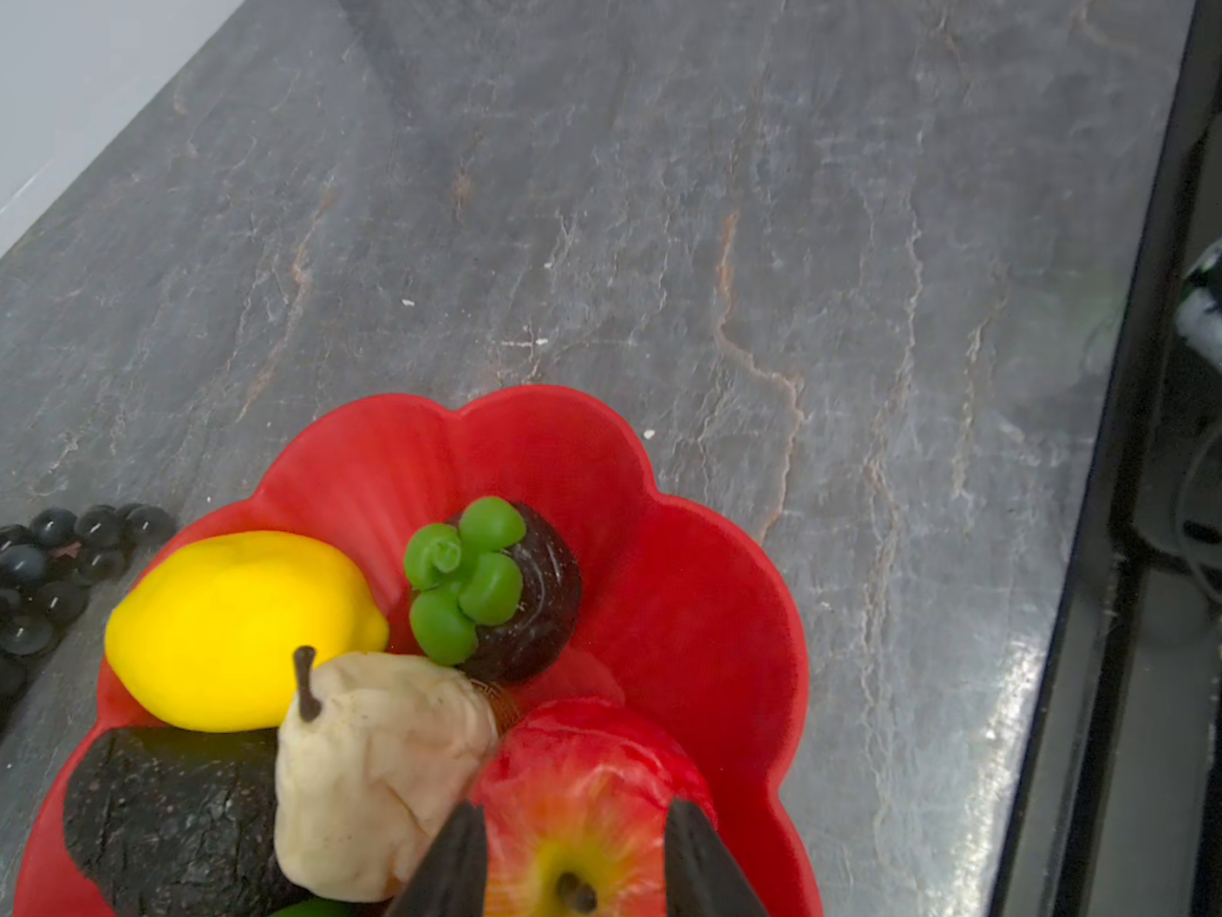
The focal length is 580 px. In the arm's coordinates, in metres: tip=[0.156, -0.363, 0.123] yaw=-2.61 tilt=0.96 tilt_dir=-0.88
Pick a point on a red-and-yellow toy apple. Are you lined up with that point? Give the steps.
Red-and-yellow toy apple: pixel (587, 757)
Going straight down, the gripper lands at: (612, 817)
Gap right in the picture ≈ -0.006 m
Gap up in the picture ≈ 0.012 m
Picture right, in the arm's axes = (cos(yaw), sin(yaw)) = (cos(-2.61), sin(-2.61)) = (-0.862, -0.507)
Picture up, in the arm's axes = (-sin(yaw), cos(yaw)) = (0.507, -0.862)
Move = gap right × picture right + gap up × picture up = -0.006 × (-0.862, -0.507) + 0.012 × (0.507, -0.862) = (0.011, -0.007) m
New position = tip + move = (0.156, -0.363) + (0.011, -0.007) = (0.167, -0.370) m
Distance to move = √(0.011² + (-0.007)²) = 0.013 m
Lined up (within 0.02 m)? 0.013 < 0.02, so yes
